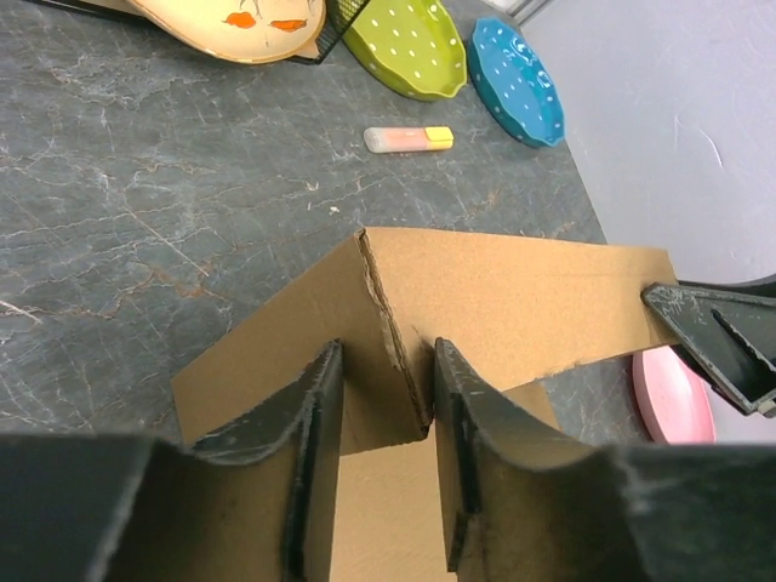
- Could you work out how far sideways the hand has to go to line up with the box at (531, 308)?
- Roughly 5.4 centimetres to the right for the box at (531, 308).
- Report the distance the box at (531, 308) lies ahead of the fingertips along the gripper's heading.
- Still 3.0 centimetres.
